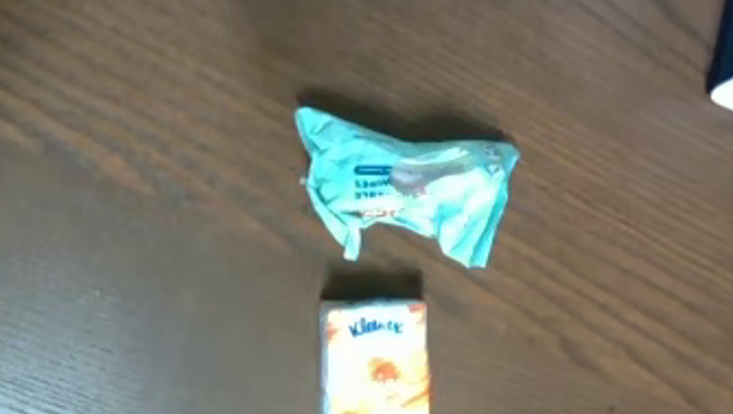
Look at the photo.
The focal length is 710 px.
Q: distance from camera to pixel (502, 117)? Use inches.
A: Somewhere near 16.2 inches.
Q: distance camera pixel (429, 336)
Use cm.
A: It's about 39.7 centimeters away.
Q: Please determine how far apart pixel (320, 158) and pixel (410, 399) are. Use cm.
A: Looks like 12.9 centimeters.
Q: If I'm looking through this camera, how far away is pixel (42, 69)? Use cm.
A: 34.8 centimeters or so.
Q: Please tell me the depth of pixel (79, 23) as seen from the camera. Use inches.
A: I'd estimate 13.9 inches.
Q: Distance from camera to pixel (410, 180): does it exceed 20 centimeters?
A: yes
